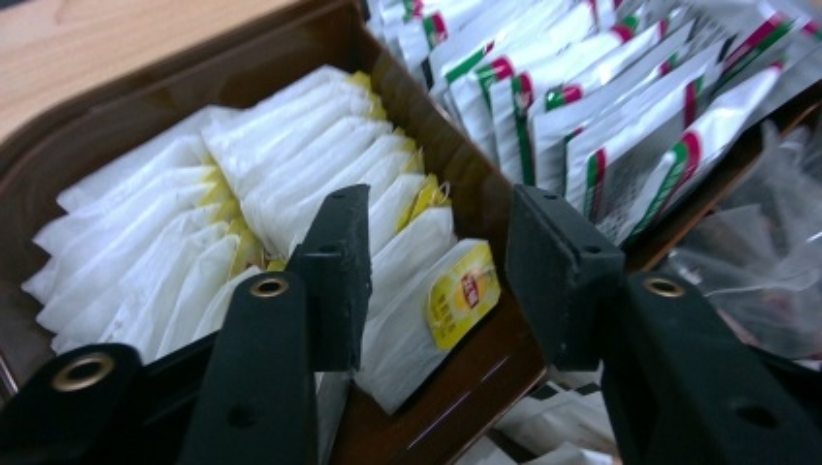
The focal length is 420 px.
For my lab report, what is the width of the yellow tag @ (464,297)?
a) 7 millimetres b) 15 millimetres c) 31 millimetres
c) 31 millimetres
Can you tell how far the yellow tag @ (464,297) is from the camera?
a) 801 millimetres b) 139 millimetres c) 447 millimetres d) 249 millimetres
b) 139 millimetres
